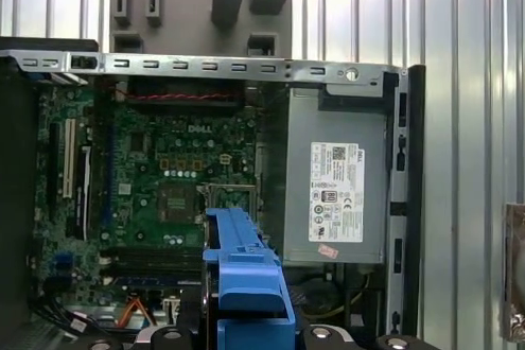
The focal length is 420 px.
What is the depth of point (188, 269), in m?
0.460
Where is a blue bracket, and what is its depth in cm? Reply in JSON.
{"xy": [255, 326], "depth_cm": 11.7}
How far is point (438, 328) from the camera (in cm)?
49.0
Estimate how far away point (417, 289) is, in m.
0.316
